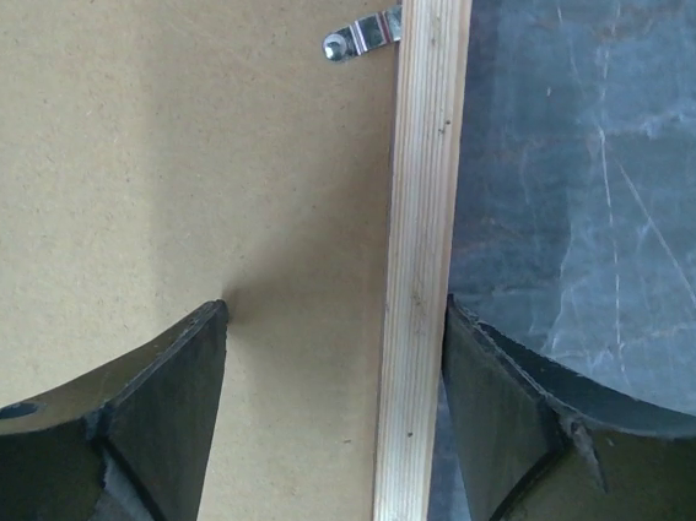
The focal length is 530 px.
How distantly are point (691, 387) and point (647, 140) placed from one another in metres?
0.073

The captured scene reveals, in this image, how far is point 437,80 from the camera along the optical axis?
12.8cm

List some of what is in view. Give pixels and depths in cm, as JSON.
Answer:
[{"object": "tabletop", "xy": [654, 177], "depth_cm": 14.0}, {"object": "small clip", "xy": [360, 39], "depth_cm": 13.5}]

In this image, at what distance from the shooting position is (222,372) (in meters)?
0.139

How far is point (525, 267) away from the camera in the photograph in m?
0.150

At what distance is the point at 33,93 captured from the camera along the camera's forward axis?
5.70 inches

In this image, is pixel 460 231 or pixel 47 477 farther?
pixel 460 231

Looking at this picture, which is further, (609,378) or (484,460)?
(609,378)

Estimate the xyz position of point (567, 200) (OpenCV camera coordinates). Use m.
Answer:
(0.059, -0.016, 0.144)

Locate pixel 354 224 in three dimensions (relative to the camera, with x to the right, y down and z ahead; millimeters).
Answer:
(2, -10, 149)

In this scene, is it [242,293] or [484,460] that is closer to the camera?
[484,460]

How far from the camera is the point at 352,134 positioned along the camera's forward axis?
0.143 metres

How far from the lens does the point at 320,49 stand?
0.452 feet

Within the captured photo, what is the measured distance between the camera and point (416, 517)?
15.0cm

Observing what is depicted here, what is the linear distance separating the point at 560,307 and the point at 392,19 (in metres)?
0.091

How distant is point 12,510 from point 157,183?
4.23 inches

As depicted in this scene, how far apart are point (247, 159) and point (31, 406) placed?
0.287ft

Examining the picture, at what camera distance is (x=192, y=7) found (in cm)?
13.7
